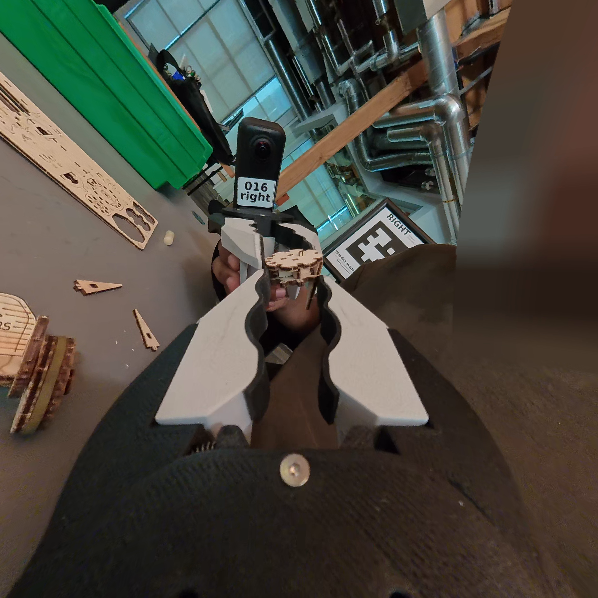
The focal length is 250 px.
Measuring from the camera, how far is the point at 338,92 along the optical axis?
384.9cm

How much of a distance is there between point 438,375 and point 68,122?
0.42m

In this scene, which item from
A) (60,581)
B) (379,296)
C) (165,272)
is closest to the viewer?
(60,581)

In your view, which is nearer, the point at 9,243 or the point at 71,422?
the point at 71,422

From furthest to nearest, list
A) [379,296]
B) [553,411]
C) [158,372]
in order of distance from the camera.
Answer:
[379,296] → [553,411] → [158,372]

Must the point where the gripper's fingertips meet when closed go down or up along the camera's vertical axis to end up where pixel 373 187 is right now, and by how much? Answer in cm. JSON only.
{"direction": "up", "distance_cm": 186.5}

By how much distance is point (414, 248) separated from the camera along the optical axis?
1.209 ft

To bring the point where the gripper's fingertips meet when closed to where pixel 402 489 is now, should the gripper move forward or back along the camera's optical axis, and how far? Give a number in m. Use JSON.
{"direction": "back", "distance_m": 0.105}

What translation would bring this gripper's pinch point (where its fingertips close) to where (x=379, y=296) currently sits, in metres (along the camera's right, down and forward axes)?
(0.102, 0.011, 0.165)

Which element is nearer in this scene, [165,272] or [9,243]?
[9,243]

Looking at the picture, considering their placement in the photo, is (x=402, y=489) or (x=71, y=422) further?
(x=71, y=422)

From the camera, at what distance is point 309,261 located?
5.41 inches

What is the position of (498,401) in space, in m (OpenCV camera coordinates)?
(0.145, 0.075, 0.183)

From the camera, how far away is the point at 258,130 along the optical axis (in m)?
0.23

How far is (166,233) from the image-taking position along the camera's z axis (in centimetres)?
30.8

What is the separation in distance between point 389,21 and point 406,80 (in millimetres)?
477

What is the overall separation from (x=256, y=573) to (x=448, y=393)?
0.196ft

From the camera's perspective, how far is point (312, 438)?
0.21 meters

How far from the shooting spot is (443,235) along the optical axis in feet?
10.27

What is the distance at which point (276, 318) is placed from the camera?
39.3cm

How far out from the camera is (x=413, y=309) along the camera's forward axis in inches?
10.86

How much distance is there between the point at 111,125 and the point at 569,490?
558mm

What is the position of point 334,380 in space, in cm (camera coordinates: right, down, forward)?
(1.0, 2.4, 7.3)

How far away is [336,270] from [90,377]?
0.77 m

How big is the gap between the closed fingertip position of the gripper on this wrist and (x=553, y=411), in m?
0.19

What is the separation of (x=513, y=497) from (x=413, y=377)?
0.03 metres

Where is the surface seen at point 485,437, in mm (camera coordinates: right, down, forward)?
(45, 33, 60)
